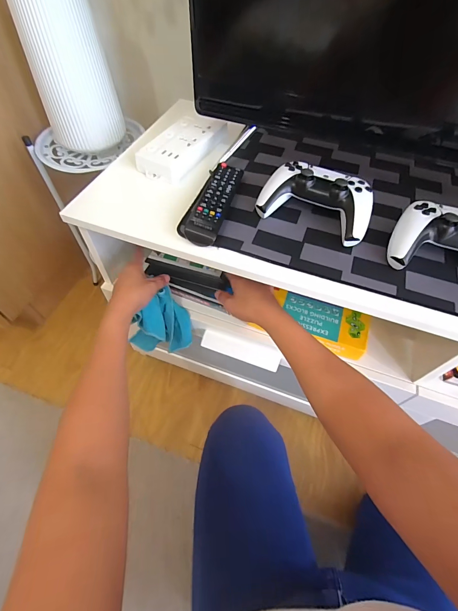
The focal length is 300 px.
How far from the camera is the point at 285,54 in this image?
1111 mm

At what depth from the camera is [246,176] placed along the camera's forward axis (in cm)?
48.2

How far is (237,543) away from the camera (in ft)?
1.511

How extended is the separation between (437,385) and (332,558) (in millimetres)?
445

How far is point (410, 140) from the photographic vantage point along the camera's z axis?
51.3 centimetres

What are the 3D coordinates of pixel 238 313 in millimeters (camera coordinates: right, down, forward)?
(15, 11, 440)

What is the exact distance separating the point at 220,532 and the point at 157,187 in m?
0.554

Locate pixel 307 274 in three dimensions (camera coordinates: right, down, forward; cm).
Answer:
(10.3, -4.1, 39.2)

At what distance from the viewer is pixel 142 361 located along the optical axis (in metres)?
0.860

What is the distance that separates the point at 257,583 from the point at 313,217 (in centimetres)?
54.1

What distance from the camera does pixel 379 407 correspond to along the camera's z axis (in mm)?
296

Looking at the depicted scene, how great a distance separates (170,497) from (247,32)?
148.6cm

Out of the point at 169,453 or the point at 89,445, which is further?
the point at 169,453

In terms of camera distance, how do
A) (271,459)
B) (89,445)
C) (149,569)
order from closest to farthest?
(89,445) < (271,459) < (149,569)

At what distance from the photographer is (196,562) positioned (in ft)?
1.481

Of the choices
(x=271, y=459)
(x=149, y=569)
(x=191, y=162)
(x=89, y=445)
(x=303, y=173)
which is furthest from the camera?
(x=149, y=569)

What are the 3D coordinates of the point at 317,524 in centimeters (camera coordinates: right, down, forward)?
(19.8, 48.9, 66.6)

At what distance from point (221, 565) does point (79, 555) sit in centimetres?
31.0

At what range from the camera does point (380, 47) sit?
2.633ft

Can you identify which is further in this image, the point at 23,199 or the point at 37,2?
the point at 23,199

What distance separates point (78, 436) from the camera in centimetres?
30.4

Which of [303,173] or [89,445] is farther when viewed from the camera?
[303,173]

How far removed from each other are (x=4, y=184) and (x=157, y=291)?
481 mm
